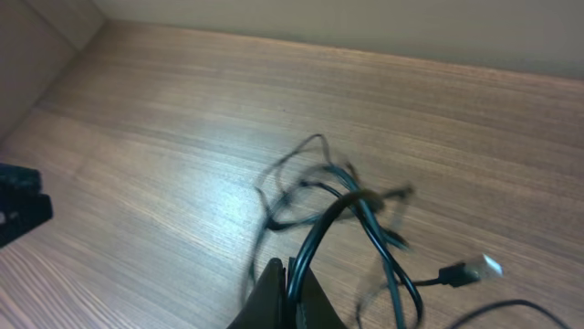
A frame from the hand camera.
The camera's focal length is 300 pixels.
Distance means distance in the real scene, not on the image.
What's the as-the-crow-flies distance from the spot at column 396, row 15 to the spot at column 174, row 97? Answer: 398 millimetres
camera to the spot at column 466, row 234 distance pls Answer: 329 millimetres
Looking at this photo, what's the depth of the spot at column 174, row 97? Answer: 549 millimetres
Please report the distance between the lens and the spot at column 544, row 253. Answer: 303 millimetres
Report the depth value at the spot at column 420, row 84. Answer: 429 millimetres
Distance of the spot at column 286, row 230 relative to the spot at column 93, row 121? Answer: 464 millimetres
